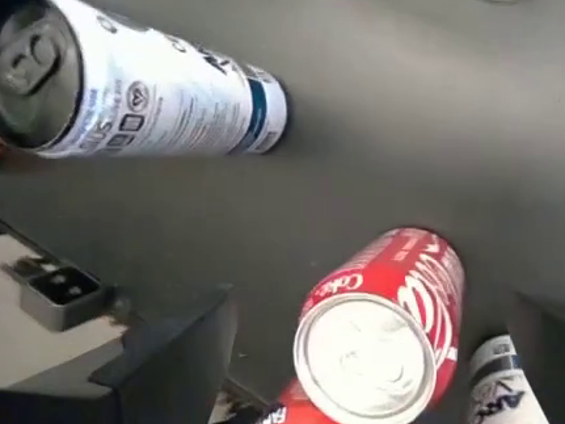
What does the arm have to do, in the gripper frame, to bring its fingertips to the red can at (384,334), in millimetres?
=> 7 millimetres right; 31 millimetres down; 29 millimetres forward
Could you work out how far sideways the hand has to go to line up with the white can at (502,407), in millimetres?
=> 69 millimetres right
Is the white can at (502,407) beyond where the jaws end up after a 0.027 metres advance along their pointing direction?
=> Yep
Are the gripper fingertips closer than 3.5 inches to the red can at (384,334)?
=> Yep
